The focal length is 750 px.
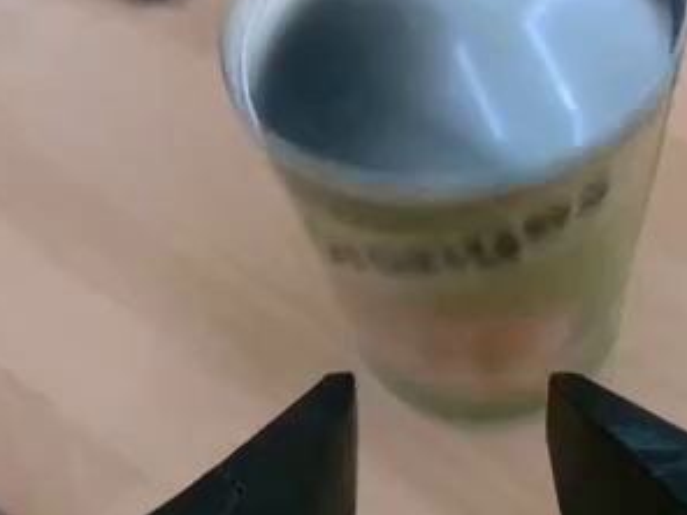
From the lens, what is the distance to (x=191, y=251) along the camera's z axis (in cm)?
22.1

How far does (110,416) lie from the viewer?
202 mm

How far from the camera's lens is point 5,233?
0.788 ft

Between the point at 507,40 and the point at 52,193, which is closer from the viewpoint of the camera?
the point at 507,40

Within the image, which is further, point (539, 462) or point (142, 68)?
point (142, 68)

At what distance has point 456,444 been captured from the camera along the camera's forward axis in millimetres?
177

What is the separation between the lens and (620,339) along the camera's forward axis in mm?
180

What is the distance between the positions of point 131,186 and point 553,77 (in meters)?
0.162

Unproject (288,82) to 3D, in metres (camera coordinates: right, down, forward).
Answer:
(-0.008, -0.027, 0.118)

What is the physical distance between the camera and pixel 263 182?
228 millimetres

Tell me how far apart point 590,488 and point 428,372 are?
0.248ft

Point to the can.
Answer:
(456,154)

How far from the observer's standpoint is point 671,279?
18.4cm

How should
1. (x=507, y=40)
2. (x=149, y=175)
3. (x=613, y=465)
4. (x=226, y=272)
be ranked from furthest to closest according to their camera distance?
1. (x=149, y=175)
2. (x=226, y=272)
3. (x=507, y=40)
4. (x=613, y=465)

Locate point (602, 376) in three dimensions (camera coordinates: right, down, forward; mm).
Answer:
(62, 29, 177)

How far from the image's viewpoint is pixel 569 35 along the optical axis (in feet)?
0.362

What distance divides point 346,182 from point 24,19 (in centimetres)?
23.3

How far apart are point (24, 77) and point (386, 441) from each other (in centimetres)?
18.9
